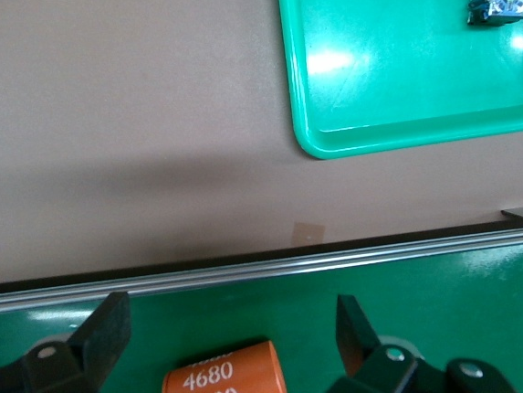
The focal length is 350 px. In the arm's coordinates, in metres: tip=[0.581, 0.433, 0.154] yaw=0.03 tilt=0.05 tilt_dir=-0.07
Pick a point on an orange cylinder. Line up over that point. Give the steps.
Orange cylinder: at (225, 377)
Going straight down, the gripper lands at: (236, 220)
Error right in the image ≈ -0.009 m
Error up in the image ≈ -0.089 m
Image right, in the arm's axes = (cos(yaw), sin(yaw)) = (cos(0.03), sin(0.03)) = (1.000, 0.030)
Image up, in the arm's axes = (-sin(yaw), cos(yaw)) = (-0.030, 1.000)
Move = error right × image right + error up × image up = -0.009 × (1.000, 0.030) + (-0.089) × (-0.030, 1.000) = (-0.006, -0.089) m
Target = tip + move = (0.581, 0.433) + (-0.006, -0.089) = (0.575, 0.344) m
Distance to move = √((-0.006)² + (-0.089)²) = 0.089 m
Lined up to begin with (within 0.02 m)? 0.089 ≥ 0.02, so no
